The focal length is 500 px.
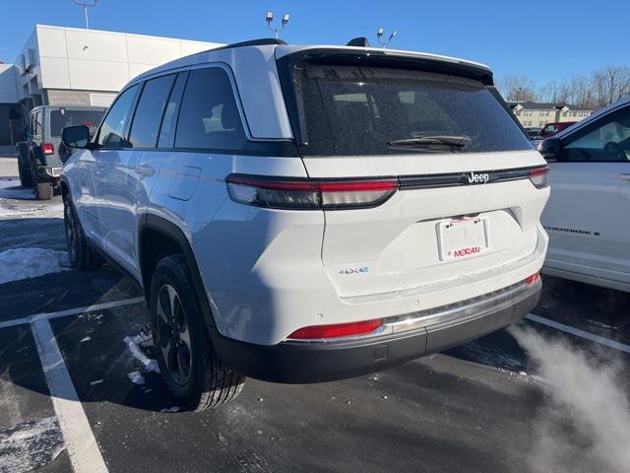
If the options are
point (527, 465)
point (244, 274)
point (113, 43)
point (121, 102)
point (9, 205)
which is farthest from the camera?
point (113, 43)

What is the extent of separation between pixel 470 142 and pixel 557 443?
5.34 ft

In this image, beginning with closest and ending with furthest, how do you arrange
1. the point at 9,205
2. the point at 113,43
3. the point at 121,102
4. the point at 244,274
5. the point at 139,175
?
the point at 244,274 < the point at 139,175 < the point at 121,102 < the point at 9,205 < the point at 113,43

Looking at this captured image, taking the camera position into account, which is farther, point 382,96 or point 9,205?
point 9,205

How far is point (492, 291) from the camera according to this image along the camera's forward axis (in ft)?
8.52

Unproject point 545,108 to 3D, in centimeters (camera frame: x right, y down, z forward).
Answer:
(3596, -1986, 7725)

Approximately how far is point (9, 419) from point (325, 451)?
1.81 metres

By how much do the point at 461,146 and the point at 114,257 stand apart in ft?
9.38

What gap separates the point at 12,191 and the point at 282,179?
14370 millimetres

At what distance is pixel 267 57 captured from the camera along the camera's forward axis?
2244 millimetres

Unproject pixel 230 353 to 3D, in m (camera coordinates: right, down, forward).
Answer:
(-0.38, 0.52, 2.23)

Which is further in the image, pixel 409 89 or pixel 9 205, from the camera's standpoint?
pixel 9 205

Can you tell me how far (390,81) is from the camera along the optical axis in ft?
7.97

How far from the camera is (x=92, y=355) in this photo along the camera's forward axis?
3.54m

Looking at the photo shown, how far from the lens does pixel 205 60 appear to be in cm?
271

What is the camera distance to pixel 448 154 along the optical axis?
235 centimetres

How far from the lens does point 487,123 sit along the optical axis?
2705 mm

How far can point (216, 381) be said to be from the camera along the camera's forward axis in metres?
2.60

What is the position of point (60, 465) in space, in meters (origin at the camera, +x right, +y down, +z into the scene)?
(-1.25, 1.13, 2.44)

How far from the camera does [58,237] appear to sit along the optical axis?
7395 millimetres

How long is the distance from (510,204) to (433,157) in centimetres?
62

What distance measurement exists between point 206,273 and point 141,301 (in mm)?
2685
